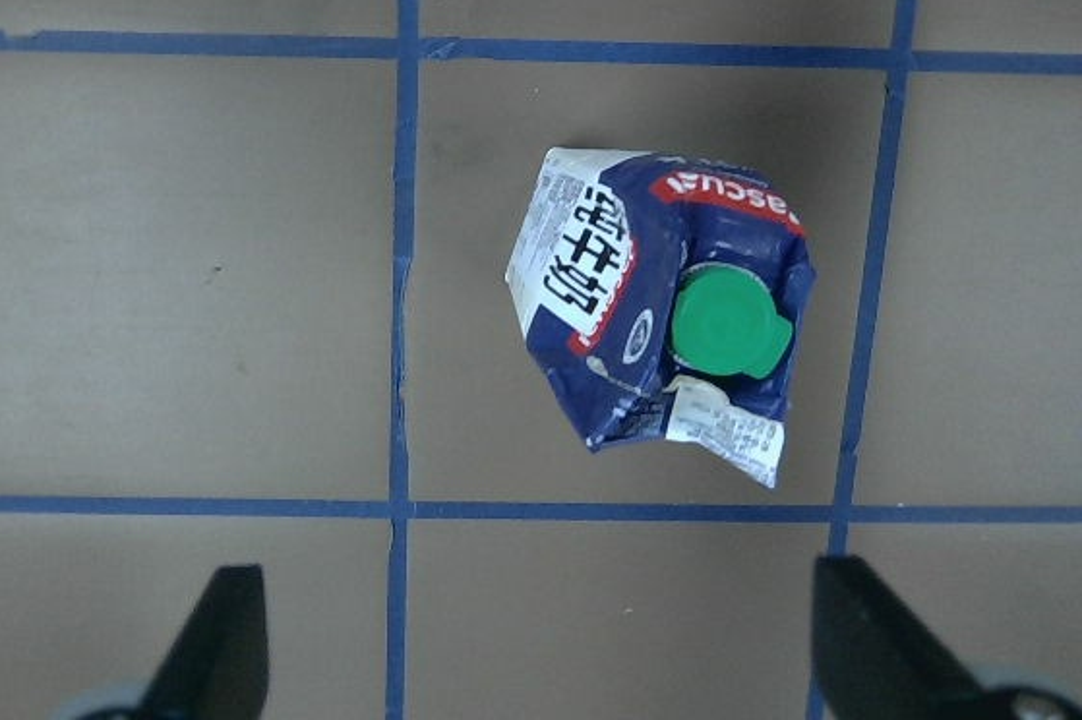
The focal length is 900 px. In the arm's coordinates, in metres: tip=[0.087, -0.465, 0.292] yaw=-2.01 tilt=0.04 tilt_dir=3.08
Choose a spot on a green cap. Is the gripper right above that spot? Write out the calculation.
Green cap: pixel (730, 331)
Where the gripper would land: (482, 282)
Error right in the image ≈ 0.066 m
Error up in the image ≈ 0.019 m, ignoring height (the point only appears below the landing spot because of the viewpoint)
Image right, in the arm's axes = (cos(yaw), sin(yaw)) = (cos(-2.01), sin(-2.01)) = (-0.425, -0.905)
Image up, in the arm's axes = (-sin(yaw), cos(yaw)) = (0.905, -0.425)
Move = error right × image right + error up × image up = 0.066 × (-0.425, -0.905) + 0.019 × (0.905, -0.425) = (-0.011, -0.068) m
Goal = tip + move = (0.087, -0.465) + (-0.011, -0.068) = (0.076, -0.533) m
Distance to move = √((-0.011)² + (-0.068)²) = 0.069 m
Lined up (within 0.02 m)? 0.069 ≥ 0.02, so no
